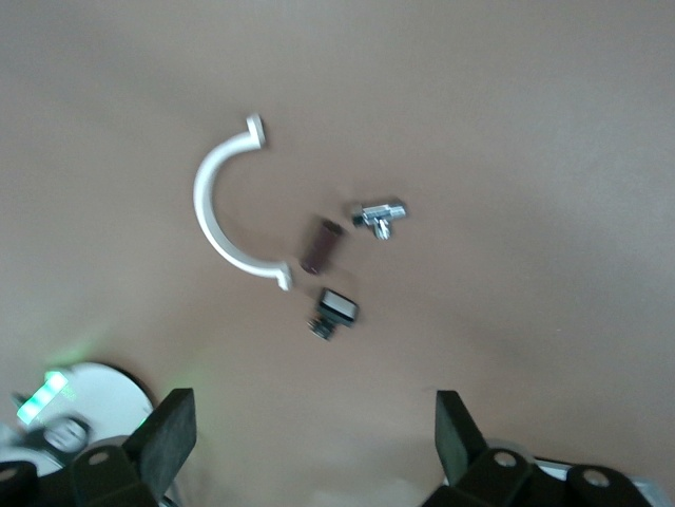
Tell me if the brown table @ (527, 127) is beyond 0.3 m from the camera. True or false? True.
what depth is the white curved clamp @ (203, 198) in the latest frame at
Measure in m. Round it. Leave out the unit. 0.47
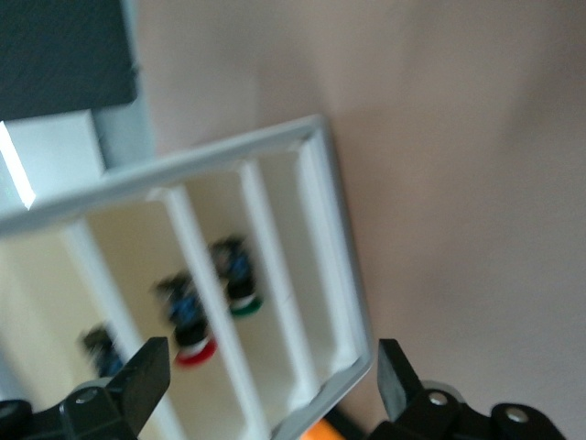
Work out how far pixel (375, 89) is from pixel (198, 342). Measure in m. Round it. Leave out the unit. 0.26
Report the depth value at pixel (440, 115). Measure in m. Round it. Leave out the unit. 0.25
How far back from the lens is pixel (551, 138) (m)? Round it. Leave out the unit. 0.21
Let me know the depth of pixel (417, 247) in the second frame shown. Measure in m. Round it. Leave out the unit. 0.31
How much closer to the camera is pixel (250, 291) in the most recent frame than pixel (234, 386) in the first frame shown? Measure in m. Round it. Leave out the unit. 0.24
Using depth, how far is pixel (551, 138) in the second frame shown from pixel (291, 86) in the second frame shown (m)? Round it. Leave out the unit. 0.23
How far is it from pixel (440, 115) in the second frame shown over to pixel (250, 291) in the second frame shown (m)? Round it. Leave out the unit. 0.24
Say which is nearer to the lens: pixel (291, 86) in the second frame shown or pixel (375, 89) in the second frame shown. pixel (375, 89) in the second frame shown
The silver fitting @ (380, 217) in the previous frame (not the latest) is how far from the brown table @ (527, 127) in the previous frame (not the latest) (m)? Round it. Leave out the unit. 0.17
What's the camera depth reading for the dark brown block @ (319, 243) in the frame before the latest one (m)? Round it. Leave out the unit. 0.47
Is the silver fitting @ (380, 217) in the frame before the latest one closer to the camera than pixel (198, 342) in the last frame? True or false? False.
